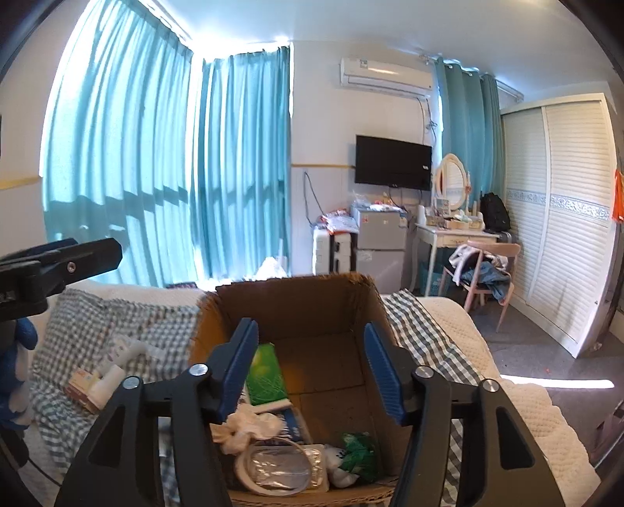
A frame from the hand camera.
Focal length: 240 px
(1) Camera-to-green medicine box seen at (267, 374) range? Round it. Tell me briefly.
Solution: It's roughly 28cm from the lens.
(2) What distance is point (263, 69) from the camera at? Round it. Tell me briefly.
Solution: Around 173cm.
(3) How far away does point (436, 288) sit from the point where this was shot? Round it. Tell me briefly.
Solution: Estimated at 182cm.
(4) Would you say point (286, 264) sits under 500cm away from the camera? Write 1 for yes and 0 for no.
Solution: 1
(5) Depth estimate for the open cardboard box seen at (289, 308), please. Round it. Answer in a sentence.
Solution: The camera is 35cm from the open cardboard box seen at (289, 308).
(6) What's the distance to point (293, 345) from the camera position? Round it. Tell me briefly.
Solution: Around 39cm.
